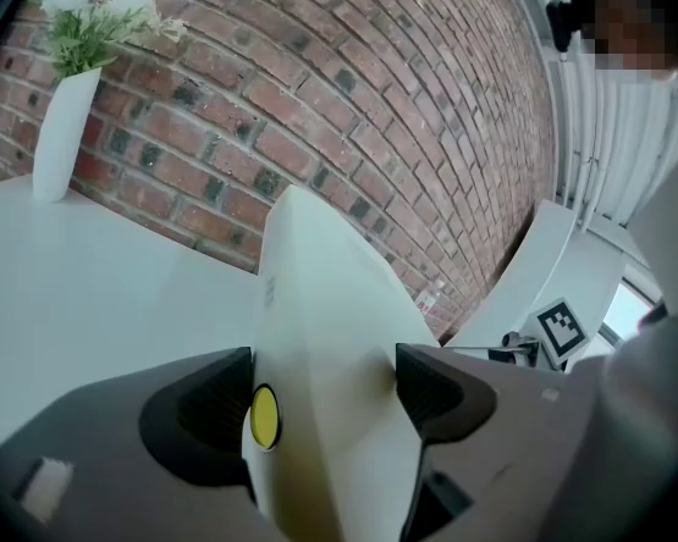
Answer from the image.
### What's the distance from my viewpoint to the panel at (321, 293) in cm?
10.5

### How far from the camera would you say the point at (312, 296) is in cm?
10.1

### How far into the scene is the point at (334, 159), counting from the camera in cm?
30.7

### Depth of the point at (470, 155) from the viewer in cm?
44.2

